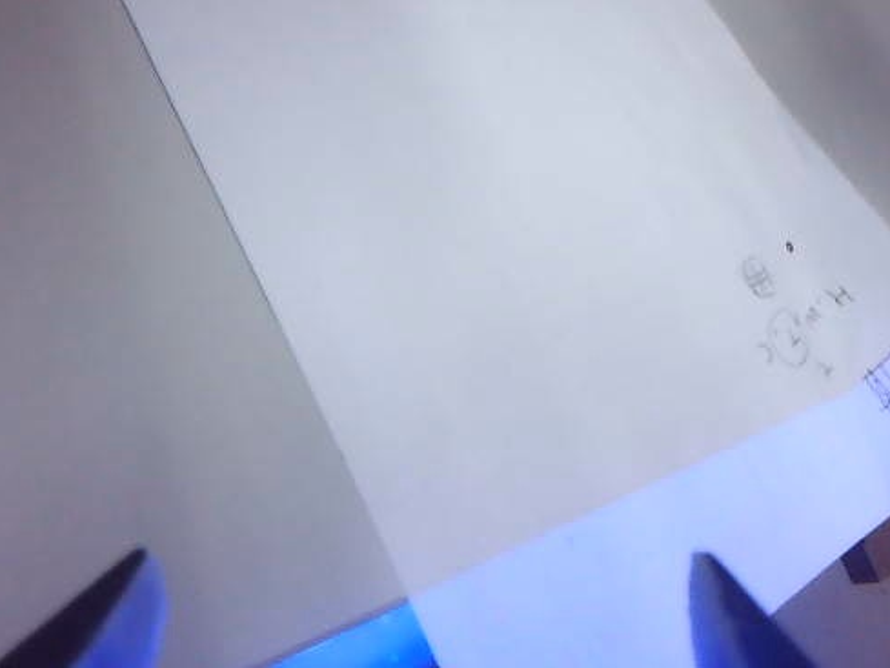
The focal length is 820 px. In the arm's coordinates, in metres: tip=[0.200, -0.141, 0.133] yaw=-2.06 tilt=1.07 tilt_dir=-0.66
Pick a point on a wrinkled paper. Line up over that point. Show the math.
Wrinkled paper: pixel (503, 195)
Where the gripper would land: (309, 641)
Error right in the picture ≈ 0.041 m
Error up in the picture ≈ 0.125 m
Picture right, in the arm's axes = (cos(yaw), sin(yaw)) = (cos(-2.06), sin(-2.06)) = (-0.470, -0.883)
Picture up, in the arm's axes = (-sin(yaw), cos(yaw)) = (0.883, -0.470)
Move = error right × picture right + error up × picture up = 0.041 × (-0.470, -0.883) + 0.125 × (0.883, -0.470) = (0.091, -0.095) m
New position = tip + move = (0.200, -0.141) + (0.091, -0.095) = (0.291, -0.236) m
Distance to move = √(0.091² + (-0.095)²) = 0.132 m
Already lined up (within 0.02 m)? 0.132 ≥ 0.02, so no
